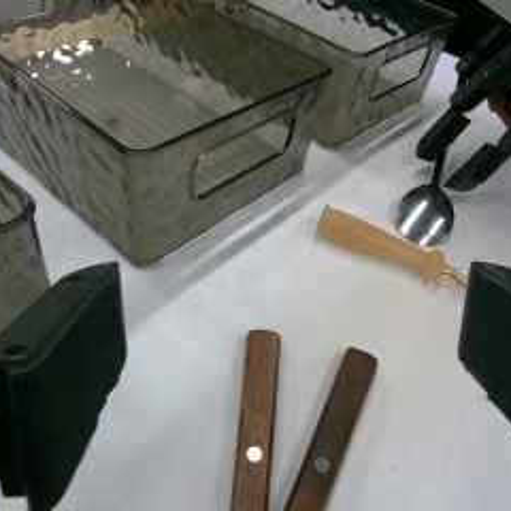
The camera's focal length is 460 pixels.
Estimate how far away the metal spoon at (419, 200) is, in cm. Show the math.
True size ≈ 3.3 cm
Endpoints: (401, 200), (450, 200)
Apparent size = 450 − 401 = 49 px
Distance = focal length × true size ÷ apparent size = 460 × 3.3 ÷ 49 = 31.0 cm
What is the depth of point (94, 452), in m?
0.185
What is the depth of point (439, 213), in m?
0.309
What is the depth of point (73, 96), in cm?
35.9
